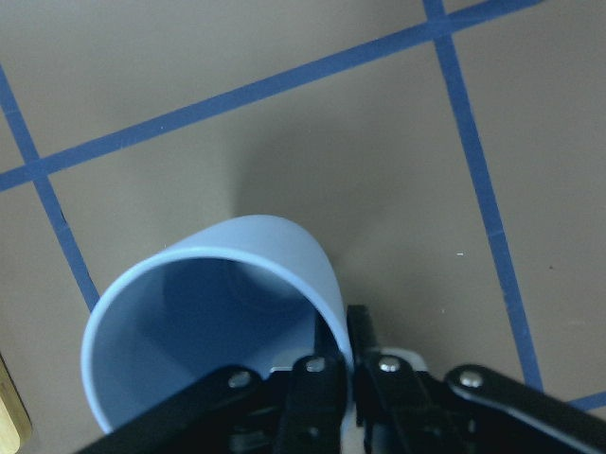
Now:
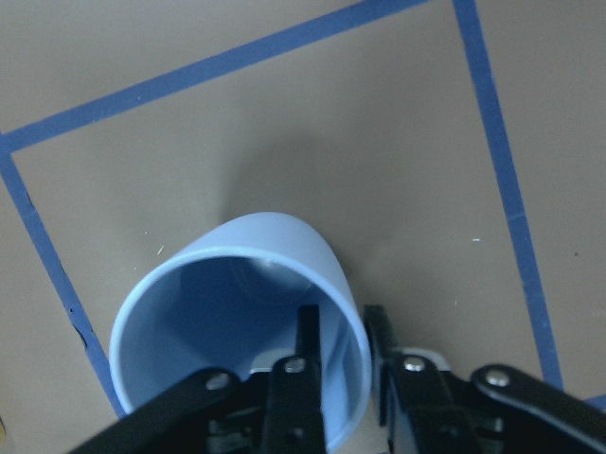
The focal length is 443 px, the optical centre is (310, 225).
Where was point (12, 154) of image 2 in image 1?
[49, 176]
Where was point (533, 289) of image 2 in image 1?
[513, 299]
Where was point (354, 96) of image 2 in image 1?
[350, 127]
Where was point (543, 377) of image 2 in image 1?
[524, 380]
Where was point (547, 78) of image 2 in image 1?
[520, 112]
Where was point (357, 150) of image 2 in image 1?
[352, 174]
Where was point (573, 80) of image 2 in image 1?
[543, 113]
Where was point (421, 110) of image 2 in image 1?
[409, 139]
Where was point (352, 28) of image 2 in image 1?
[348, 68]
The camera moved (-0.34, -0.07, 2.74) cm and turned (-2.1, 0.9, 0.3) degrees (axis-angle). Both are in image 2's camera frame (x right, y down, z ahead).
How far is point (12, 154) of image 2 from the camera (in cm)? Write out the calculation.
Same point in image 1: (49, 176)
Lens distortion: small
With the camera's turn undone = (49, 176) rotated by (2.1, -0.9, -0.3) degrees = (38, 160)
Shift in x = 38 - 12 = 26 px
Pixels from centre = 38 - 310 = -272 px
Depth = (focal length * move right - pixels from centre * move ahead) / shift = (443 * (-0.34) - (-272) * 2.74) / 26 = (-150.62 - (-745.28)) / 26 = 594.66 / 26 = 22.9 cm
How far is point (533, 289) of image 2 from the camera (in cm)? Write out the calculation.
Same point in image 1: (513, 299)
Lens distortion: small
With the camera's turn undone = (513, 299) rotated by (2.1, -0.9, -0.3) degrees = (504, 281)
Shift in x = 504 - 533 = -29 px
Pixels from centre = 504 - 310 = 194 px
Depth = (focal length * move right - pixels from centre * move ahead) / shift = (443 * (-0.34) - 194 * 2.74) / (-29) = (-150.62 - 531.56) / (-29) = -682.18 / (-29) = 23.5 cm
